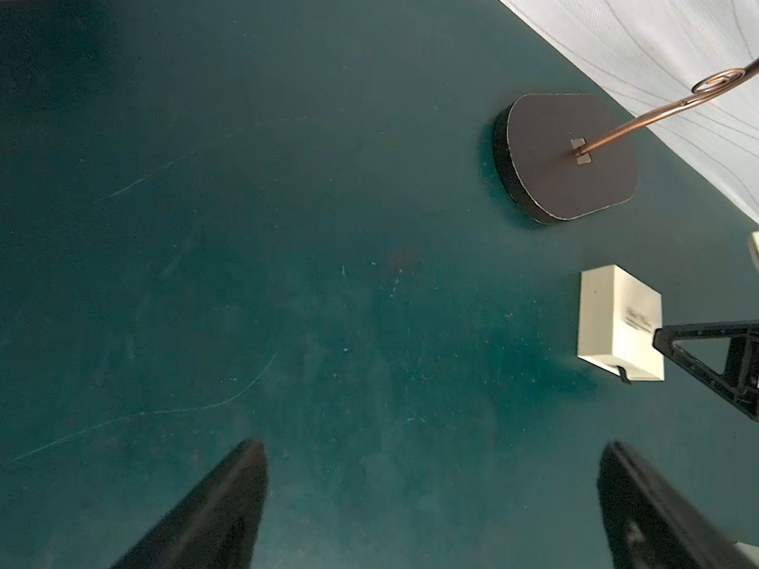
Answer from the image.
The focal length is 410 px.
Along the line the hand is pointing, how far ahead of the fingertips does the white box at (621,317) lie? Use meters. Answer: 0.23 m
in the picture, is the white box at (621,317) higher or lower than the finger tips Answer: higher
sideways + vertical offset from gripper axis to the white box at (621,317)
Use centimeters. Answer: 16 cm right; 14 cm down
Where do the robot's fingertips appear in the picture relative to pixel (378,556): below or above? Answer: above
